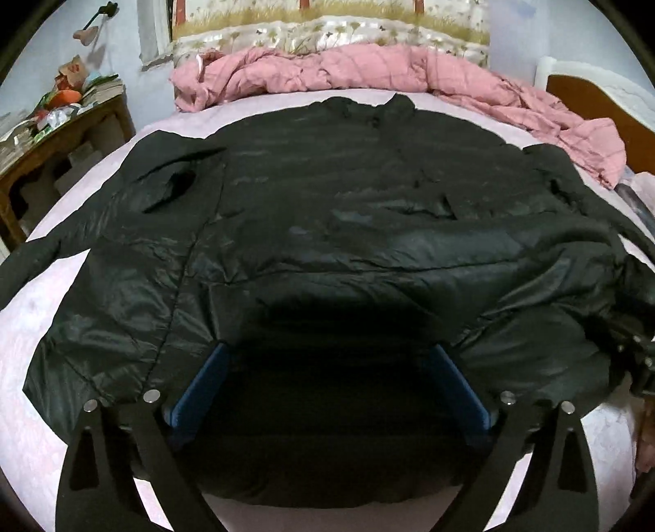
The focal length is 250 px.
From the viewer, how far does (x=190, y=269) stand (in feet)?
0.42

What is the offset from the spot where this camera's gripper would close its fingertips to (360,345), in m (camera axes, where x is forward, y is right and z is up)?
(-0.013, 0.017, 0.000)

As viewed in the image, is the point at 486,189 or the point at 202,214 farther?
the point at 486,189

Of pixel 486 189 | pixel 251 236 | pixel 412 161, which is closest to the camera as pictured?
pixel 251 236

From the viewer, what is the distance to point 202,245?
5.57 inches

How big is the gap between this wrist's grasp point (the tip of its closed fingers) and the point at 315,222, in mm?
70

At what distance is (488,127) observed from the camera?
44.3cm

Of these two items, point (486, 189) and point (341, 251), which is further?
point (486, 189)

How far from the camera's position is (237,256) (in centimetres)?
13.3

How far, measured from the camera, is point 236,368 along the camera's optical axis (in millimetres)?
113

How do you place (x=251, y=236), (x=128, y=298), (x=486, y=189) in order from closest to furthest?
(x=128, y=298)
(x=251, y=236)
(x=486, y=189)

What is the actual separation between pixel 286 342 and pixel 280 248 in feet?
0.17

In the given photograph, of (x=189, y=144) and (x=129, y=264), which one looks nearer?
(x=129, y=264)

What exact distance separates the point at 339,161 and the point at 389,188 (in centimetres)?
6.5

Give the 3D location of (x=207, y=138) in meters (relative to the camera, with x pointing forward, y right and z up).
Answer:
(0.284, -0.163, 0.188)

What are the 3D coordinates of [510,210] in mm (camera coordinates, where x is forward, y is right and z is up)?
(173, 164, 56)

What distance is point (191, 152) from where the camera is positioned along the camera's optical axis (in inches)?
9.09

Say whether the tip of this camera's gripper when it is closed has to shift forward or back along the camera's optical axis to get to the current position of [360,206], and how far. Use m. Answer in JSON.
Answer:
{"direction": "forward", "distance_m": 0.030}

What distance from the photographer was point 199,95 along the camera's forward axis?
57.1 centimetres

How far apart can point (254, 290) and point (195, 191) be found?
141mm

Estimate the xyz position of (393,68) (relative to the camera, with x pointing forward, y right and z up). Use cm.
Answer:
(63.6, 23.7, 72.3)

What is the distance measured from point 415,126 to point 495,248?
27.0 cm

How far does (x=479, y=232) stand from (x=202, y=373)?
0.17 metres

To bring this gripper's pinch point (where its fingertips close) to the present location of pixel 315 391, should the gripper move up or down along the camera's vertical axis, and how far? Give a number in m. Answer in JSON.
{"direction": "down", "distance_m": 0.019}

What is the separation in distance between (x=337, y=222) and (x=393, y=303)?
60 millimetres

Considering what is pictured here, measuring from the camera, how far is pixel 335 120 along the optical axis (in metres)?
0.31

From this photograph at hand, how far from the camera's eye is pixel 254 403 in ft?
0.33
